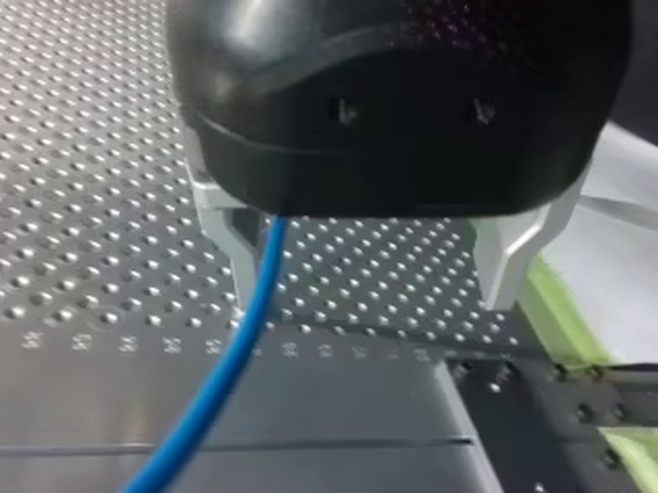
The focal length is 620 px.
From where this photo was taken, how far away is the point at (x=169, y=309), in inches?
12.5 in
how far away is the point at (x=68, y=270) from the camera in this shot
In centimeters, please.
31.1 cm
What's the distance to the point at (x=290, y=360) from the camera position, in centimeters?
31.5 cm
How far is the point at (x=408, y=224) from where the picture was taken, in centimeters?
45.1 cm
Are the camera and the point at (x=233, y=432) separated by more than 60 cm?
No
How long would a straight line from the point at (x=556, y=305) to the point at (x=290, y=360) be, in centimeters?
21.7 cm
